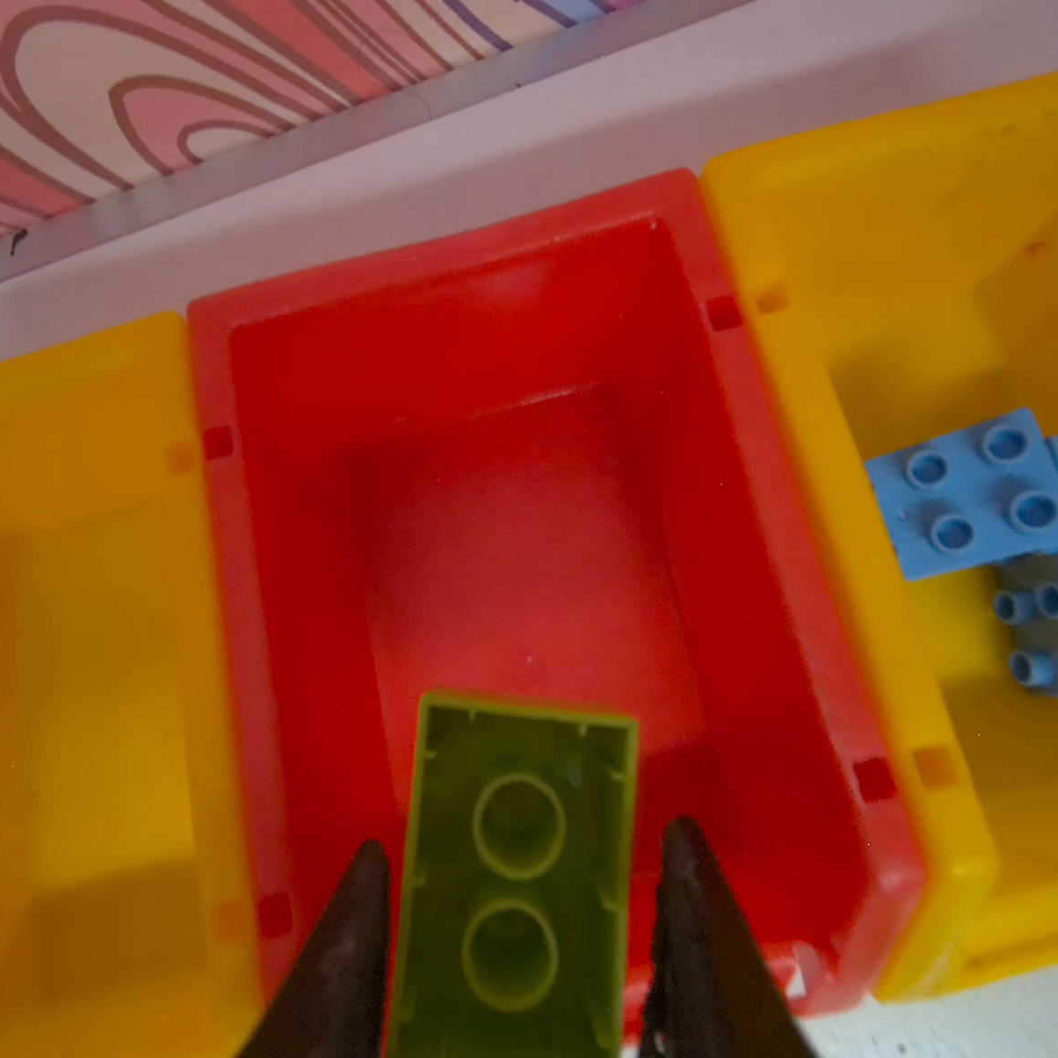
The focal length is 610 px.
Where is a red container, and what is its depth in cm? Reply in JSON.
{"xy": [505, 492], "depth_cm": 20.2}
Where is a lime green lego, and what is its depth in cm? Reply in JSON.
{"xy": [524, 775], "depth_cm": 8.5}
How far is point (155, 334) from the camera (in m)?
0.14
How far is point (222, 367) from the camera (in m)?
0.14
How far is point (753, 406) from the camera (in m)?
0.12
